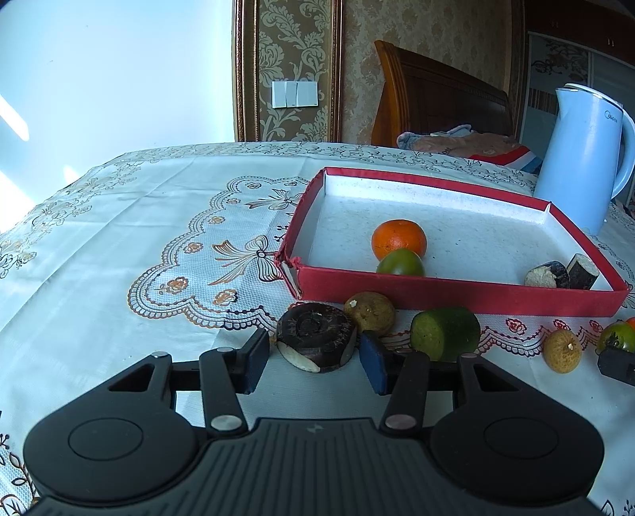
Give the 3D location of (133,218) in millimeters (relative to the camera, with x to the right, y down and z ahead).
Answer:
(-214, -55, 304)

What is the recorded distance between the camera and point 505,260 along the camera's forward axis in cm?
24.9

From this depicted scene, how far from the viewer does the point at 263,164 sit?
46.1cm

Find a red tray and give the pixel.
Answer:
(456, 293)

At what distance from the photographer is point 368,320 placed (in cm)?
16.5

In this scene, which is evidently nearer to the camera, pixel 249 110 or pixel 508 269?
pixel 508 269

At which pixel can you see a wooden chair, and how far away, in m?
(436, 103), 1.234 m

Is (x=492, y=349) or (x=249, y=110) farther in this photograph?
(x=249, y=110)

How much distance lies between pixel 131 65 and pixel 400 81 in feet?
3.29

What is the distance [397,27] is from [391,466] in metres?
1.53

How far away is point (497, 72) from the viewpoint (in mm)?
1748

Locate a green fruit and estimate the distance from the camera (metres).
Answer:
(400, 262), 0.190 metres

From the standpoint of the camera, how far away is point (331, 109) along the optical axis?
979 mm

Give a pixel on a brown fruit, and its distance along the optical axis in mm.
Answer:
[370,312], 167 mm

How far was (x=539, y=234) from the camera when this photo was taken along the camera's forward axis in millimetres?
297

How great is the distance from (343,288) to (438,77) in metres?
1.55

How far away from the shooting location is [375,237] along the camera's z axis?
227mm

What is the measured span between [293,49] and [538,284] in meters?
0.95

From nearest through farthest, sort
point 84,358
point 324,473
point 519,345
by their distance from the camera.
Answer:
point 324,473 < point 84,358 < point 519,345

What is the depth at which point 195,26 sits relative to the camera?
1.926 feet

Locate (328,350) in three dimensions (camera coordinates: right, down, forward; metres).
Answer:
(0.007, 0.043, 0.147)
